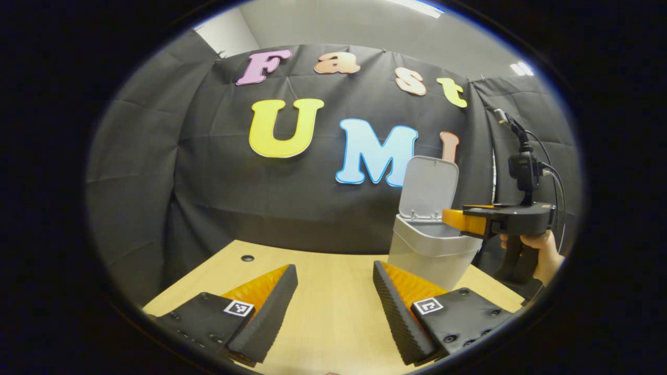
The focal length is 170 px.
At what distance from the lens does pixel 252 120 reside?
678mm

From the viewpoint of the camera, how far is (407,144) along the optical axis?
2.376ft

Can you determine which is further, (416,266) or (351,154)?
(351,154)

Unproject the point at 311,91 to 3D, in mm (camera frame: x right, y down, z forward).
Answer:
(-105, -565, 681)

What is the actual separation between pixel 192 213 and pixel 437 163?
1.208 metres

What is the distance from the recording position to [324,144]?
2.329 feet

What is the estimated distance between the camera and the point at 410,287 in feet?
0.296

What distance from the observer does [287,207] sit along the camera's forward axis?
2.399 feet

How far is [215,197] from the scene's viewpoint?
70.6 cm

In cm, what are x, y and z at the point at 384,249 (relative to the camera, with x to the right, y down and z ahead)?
(26.6, 33.0, 77.5)

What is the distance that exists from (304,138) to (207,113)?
2.124 ft

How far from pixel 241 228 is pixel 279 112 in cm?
67.8

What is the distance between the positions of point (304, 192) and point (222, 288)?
21.78 inches

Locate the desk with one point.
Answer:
(333, 312)

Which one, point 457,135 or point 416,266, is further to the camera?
point 457,135

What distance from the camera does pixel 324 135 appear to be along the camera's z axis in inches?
27.79

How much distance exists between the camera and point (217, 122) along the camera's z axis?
665 mm

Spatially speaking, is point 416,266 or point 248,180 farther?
point 248,180
